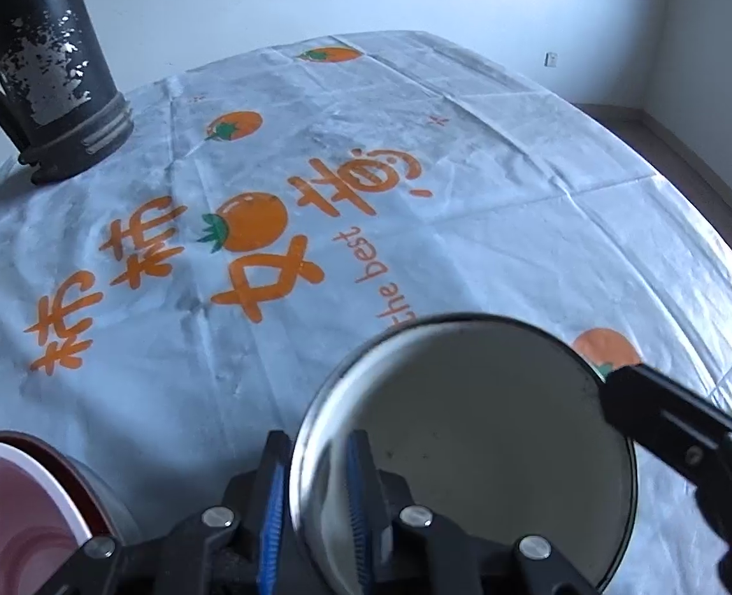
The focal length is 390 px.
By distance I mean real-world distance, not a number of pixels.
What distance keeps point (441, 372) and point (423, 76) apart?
389mm

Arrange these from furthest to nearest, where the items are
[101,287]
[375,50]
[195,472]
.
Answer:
[375,50] → [101,287] → [195,472]

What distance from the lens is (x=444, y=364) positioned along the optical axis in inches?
4.89

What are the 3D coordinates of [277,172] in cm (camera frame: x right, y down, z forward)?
(-6.0, -8.9, 26.2)

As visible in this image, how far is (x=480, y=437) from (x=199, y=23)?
165.7 centimetres

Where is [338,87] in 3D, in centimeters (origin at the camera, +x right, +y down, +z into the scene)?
(-2.2, -22.1, 36.6)

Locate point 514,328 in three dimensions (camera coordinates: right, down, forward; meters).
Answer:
(0.049, 0.009, 0.122)

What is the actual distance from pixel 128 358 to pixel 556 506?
0.200 meters

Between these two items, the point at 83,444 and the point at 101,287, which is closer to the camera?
the point at 83,444

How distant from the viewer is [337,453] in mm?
108

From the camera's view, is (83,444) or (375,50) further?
(375,50)

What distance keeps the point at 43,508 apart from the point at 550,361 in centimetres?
18.3

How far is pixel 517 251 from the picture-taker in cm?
21.5

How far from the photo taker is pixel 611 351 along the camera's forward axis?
0.576ft

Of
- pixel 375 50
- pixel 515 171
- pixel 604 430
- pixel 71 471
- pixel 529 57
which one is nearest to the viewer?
pixel 71 471

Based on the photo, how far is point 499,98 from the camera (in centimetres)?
36.0

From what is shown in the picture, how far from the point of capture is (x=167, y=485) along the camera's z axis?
0.430ft

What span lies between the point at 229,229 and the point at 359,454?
0.173 meters

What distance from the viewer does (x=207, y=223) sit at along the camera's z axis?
0.229 meters

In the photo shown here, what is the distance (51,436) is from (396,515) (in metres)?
0.176

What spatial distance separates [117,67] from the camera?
3.642 feet

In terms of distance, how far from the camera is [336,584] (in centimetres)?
7.9

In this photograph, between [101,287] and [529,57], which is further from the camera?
[529,57]
